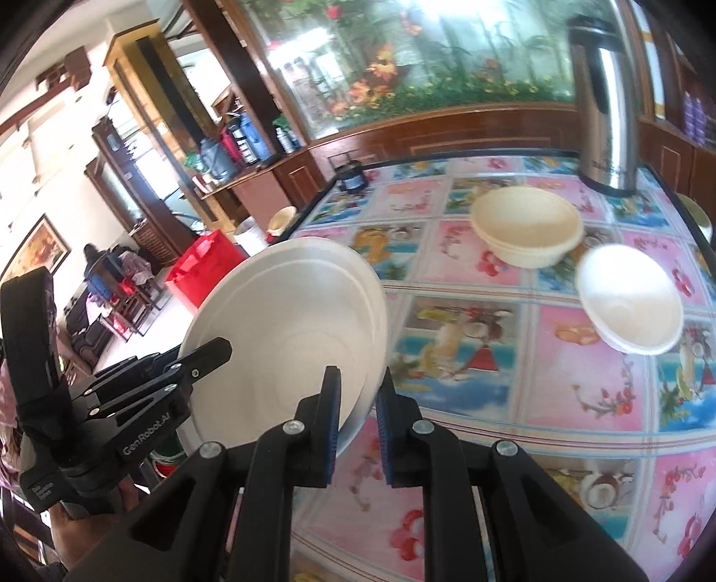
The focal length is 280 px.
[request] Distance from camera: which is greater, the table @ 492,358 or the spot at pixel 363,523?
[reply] table @ 492,358
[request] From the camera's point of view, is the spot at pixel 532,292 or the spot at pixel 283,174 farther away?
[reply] spot at pixel 283,174
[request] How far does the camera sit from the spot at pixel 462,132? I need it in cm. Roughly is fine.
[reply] 97
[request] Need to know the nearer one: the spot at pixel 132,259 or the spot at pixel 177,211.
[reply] spot at pixel 132,259
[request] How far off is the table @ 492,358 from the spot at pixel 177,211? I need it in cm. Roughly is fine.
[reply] 435
